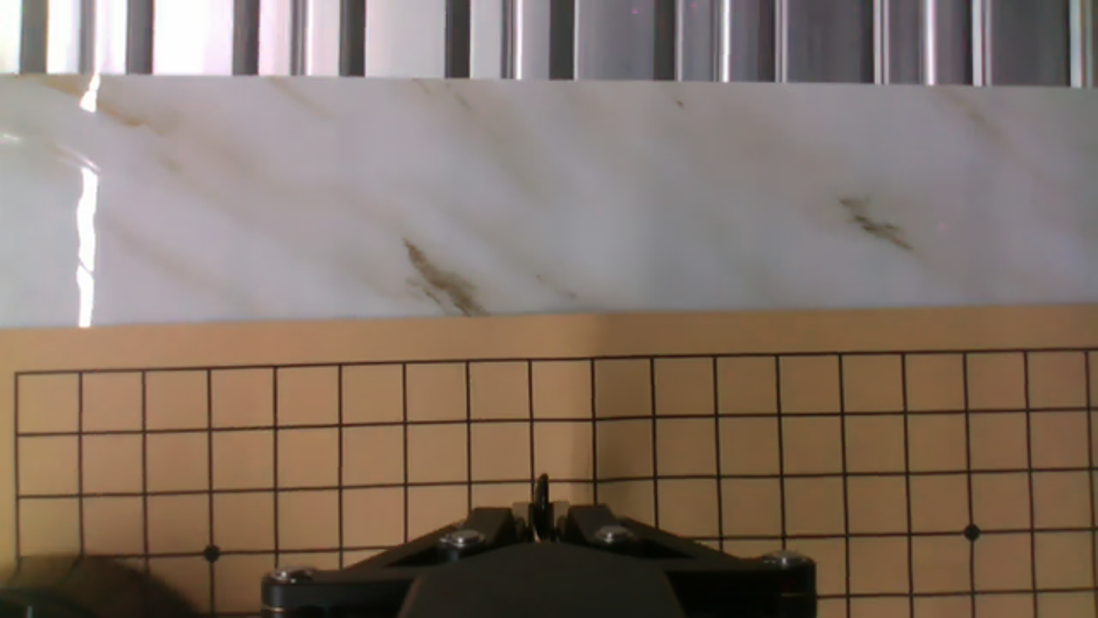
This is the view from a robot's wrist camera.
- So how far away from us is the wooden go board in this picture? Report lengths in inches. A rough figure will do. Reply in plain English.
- Looking through the camera, the wooden go board is about 12 inches away.
